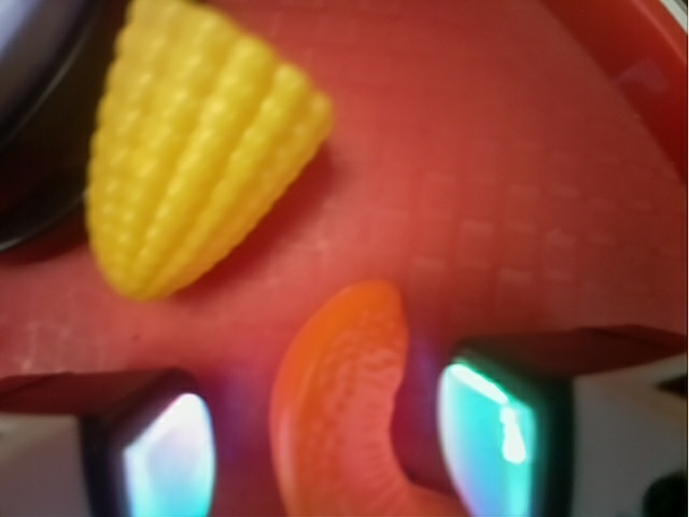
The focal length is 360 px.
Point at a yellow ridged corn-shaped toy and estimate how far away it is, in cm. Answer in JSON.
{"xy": [211, 124], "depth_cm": 4.3}
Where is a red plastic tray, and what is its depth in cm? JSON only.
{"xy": [489, 177], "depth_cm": 6.8}
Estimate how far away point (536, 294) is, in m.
0.066
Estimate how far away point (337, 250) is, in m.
0.068
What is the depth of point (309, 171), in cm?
6.9
